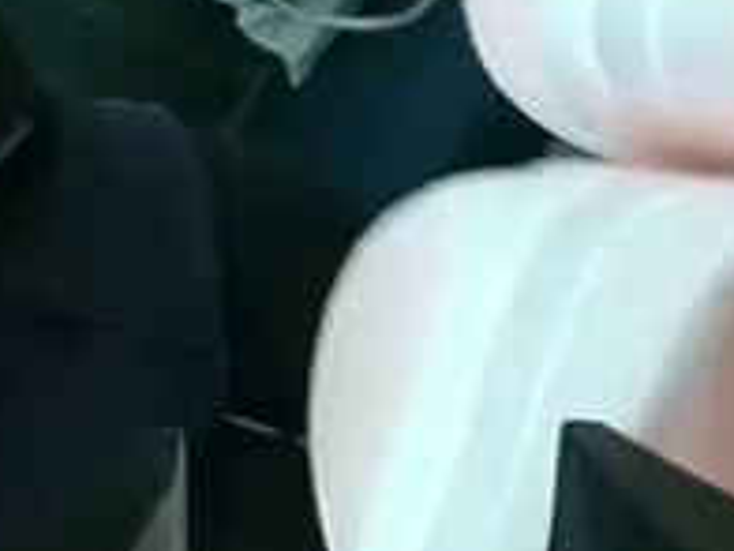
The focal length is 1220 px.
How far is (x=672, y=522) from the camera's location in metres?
0.09

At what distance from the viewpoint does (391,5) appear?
4.098 feet

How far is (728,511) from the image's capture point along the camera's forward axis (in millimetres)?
88

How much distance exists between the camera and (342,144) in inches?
49.34

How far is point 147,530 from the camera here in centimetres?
8.2

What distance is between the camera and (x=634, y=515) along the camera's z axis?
0.09 meters
